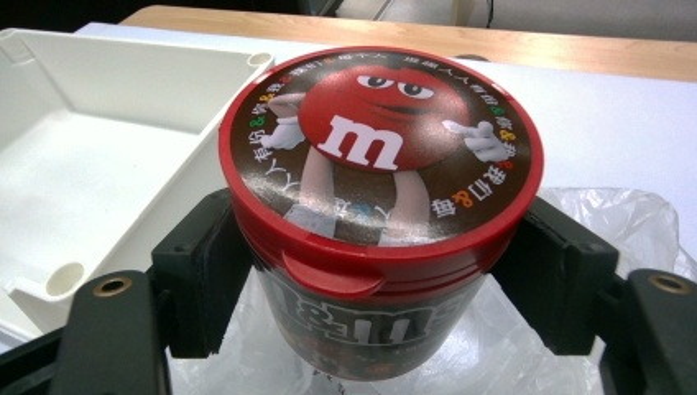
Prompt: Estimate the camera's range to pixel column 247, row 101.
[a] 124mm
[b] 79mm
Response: b

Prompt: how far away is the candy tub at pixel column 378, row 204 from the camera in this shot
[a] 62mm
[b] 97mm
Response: a

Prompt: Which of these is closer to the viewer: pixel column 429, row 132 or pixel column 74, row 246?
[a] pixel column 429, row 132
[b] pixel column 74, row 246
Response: a

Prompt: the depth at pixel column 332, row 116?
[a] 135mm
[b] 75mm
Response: b

